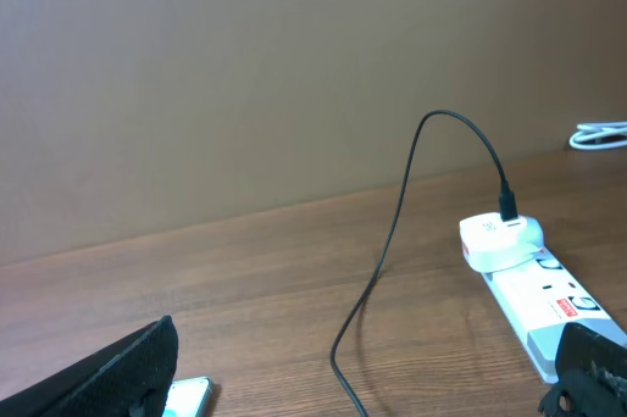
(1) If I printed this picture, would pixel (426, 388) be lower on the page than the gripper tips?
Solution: yes
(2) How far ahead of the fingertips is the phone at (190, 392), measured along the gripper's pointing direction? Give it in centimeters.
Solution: 16 cm
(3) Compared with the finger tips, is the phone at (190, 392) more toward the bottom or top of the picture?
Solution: bottom
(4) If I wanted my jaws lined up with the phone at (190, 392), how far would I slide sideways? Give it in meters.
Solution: 0.15 m left
